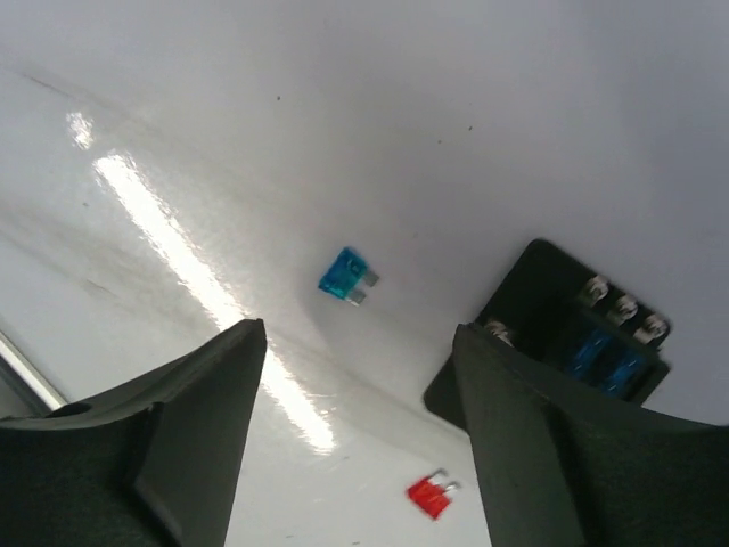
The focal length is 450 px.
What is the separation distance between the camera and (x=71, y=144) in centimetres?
16.4

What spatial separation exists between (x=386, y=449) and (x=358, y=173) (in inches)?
4.69

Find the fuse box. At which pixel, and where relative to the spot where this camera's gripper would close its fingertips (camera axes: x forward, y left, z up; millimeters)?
(571, 331), offset (27, -86, -4)

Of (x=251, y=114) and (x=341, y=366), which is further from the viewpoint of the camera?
(x=341, y=366)

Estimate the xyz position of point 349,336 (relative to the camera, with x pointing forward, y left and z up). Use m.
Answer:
(0.184, 0.008, -0.025)

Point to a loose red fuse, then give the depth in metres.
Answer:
[429, 495], 0.201 metres

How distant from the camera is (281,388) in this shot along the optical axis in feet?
0.62

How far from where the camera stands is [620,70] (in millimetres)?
161

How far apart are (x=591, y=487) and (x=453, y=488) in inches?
6.15

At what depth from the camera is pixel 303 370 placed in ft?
0.61

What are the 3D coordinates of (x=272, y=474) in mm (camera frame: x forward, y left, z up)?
(200, 43, -89)

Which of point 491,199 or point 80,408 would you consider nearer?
point 80,408

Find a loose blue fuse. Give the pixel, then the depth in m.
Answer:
[346,276], 0.177 m

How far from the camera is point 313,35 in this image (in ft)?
0.51

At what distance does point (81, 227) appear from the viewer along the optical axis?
6.73 inches

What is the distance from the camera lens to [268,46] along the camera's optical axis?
157 millimetres

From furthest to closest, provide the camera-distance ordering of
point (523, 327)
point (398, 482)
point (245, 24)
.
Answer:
point (398, 482) → point (523, 327) → point (245, 24)

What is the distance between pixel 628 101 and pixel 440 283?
96mm

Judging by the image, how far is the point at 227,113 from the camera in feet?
0.53

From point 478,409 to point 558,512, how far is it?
46mm
